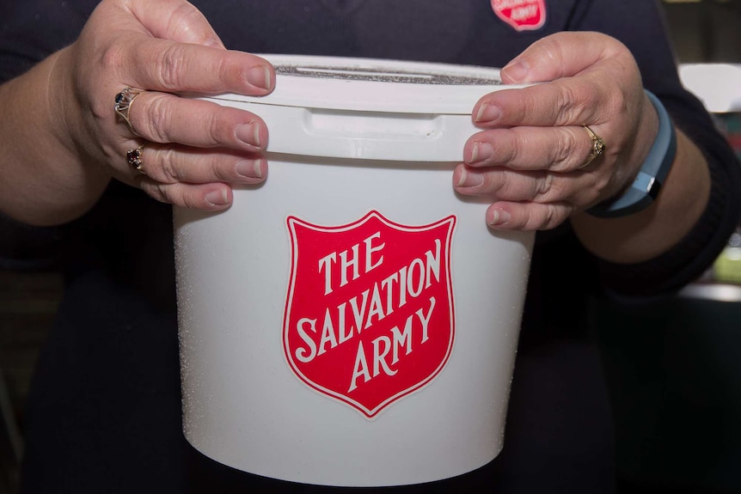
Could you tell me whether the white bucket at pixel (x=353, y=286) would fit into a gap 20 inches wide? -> Yes
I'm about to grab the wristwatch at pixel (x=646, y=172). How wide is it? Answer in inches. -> 0.6
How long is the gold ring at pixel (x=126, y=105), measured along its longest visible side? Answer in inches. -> 0.7
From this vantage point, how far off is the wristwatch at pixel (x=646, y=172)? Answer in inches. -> 25.7
